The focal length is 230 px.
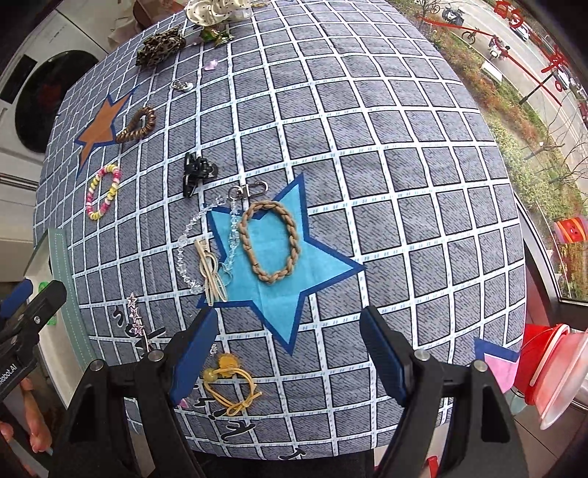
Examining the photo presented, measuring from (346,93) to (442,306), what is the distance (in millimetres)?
212

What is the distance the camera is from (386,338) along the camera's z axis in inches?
3.07

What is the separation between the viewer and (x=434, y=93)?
0.527 feet

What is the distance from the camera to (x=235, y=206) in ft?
0.574

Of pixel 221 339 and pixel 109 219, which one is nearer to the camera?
pixel 221 339

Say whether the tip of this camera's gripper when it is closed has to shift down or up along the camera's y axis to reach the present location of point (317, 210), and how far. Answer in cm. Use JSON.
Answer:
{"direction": "up", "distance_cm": 6.8}

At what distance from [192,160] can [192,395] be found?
22.7 centimetres

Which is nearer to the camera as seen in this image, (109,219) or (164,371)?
(164,371)

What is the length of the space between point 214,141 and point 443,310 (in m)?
0.255

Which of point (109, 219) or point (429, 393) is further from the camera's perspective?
point (109, 219)

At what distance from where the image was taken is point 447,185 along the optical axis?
15.9 cm

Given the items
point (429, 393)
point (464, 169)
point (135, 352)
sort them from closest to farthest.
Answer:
1. point (429, 393)
2. point (464, 169)
3. point (135, 352)

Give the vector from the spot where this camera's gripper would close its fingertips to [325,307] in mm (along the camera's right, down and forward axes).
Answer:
(27, 7, 39)

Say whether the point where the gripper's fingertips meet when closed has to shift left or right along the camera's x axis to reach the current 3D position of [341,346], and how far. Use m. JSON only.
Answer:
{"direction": "right", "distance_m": 0.042}

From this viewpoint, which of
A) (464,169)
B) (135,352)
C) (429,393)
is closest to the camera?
(429,393)

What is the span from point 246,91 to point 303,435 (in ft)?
1.136

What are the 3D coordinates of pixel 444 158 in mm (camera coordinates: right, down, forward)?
(145, -86, 159)

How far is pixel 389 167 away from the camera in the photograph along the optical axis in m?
0.167

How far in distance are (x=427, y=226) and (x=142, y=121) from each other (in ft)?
1.079

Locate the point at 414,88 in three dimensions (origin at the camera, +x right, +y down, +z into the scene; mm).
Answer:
(134, -171, 164)

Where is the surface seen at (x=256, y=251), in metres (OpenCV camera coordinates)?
(-0.025, 0.000, 0.177)

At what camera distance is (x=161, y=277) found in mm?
187

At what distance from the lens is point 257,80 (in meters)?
0.184

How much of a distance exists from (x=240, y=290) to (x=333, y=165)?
0.413 feet

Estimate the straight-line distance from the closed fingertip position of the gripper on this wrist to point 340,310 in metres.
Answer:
0.055

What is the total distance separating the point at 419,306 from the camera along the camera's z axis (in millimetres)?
159

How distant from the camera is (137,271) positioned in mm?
192
